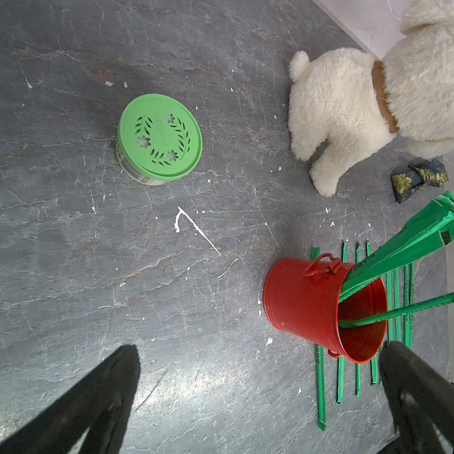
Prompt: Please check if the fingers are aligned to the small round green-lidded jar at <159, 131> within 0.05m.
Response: no

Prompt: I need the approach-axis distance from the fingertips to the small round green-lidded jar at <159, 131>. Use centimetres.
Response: 16cm

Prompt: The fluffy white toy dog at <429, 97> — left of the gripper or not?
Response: no

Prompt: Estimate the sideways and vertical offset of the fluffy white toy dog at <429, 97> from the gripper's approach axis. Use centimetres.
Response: 18cm to the right; 7cm up

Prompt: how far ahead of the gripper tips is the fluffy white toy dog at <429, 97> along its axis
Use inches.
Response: 9in

